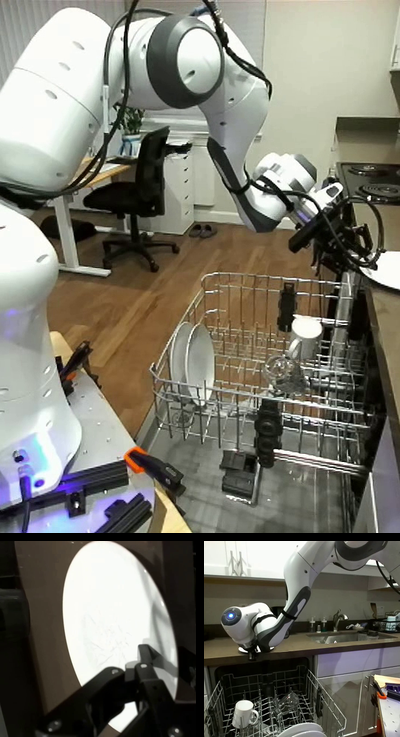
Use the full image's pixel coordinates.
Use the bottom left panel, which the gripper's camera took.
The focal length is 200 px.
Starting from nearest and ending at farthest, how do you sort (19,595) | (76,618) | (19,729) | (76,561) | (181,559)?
(181,559), (76,561), (76,618), (19,595), (19,729)

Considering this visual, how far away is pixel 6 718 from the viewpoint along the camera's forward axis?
722 millimetres

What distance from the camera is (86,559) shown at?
211mm

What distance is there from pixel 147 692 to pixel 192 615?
0.342 feet

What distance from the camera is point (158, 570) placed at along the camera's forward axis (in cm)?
14.9

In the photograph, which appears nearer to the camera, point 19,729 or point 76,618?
point 76,618

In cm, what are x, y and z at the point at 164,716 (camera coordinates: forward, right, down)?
(7.3, 2.5, 3.0)

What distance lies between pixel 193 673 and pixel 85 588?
15.5 cm

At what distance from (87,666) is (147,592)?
15.0cm

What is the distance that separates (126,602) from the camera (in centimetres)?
17.7

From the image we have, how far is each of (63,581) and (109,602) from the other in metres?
0.143

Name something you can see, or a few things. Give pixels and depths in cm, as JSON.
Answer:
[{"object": "plate", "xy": [107, 595], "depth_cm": 20.0}]

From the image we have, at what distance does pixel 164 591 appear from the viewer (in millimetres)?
149

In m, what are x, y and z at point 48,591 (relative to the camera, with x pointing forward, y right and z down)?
(0.392, -0.092, -0.088)

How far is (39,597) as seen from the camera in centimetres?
44.4

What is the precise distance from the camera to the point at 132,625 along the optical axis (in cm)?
17.8

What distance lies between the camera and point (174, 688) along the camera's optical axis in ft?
0.485

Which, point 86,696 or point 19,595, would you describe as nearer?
point 86,696
